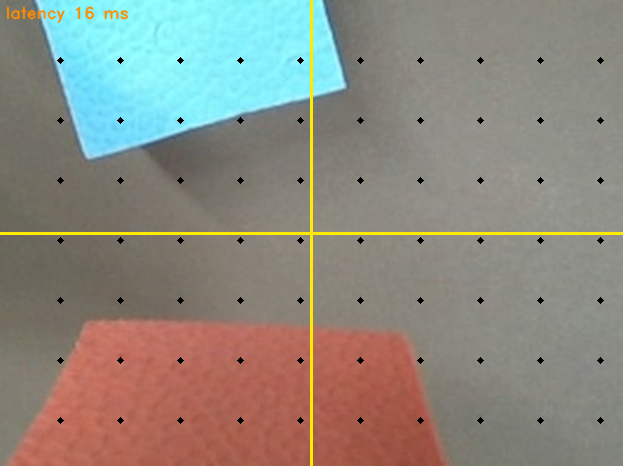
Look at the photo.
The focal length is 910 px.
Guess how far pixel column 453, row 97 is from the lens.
26.2cm
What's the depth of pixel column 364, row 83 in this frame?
25.9cm
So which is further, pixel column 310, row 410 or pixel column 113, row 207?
pixel column 113, row 207
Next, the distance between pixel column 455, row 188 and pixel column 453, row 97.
2.7cm
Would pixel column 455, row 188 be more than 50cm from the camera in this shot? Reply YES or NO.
NO
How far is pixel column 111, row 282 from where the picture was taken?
26.7cm
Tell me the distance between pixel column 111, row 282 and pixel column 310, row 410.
14.7cm
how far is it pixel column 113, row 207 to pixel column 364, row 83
8.1cm
